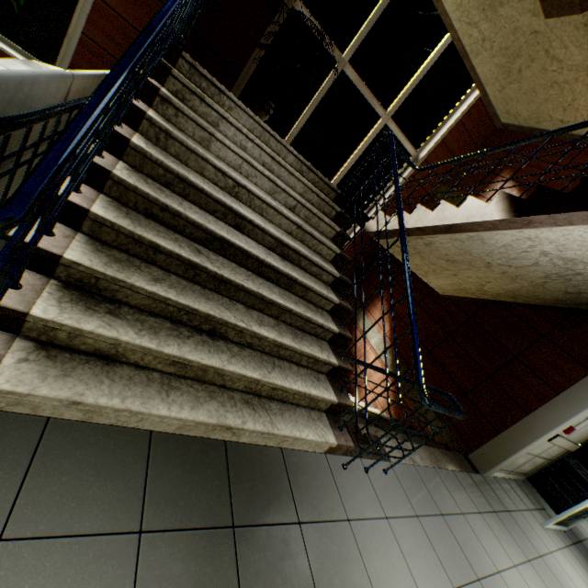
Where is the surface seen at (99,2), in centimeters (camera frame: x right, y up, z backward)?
(-265, 397, -400)

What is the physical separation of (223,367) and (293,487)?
0.99 metres

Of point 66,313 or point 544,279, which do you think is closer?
point 66,313

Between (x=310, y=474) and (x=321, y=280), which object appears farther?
(x=321, y=280)

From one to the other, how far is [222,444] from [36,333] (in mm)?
1253

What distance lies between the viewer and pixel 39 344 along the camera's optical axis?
1.50 metres

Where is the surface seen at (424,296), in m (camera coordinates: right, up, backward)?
(2.85, -0.05, -6.39)

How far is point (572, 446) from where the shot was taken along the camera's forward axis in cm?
493

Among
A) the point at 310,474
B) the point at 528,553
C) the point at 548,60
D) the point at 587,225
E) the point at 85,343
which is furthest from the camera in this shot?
the point at 548,60

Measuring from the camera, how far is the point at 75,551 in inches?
46.1

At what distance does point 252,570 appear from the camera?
1.52m

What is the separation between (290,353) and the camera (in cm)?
256

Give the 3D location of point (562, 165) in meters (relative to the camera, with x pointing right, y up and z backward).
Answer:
(4.88, 2.33, -5.34)

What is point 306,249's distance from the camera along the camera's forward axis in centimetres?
318

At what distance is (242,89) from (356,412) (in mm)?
5466

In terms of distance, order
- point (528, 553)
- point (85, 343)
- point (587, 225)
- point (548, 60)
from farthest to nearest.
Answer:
point (548, 60), point (528, 553), point (587, 225), point (85, 343)

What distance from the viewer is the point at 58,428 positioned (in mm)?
1440

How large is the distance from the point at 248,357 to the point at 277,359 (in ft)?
1.10

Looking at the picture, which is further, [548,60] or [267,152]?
[548,60]

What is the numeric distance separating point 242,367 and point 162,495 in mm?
855

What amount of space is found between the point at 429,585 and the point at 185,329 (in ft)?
8.65

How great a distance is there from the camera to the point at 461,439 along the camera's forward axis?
4852mm

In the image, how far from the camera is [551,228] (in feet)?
9.43
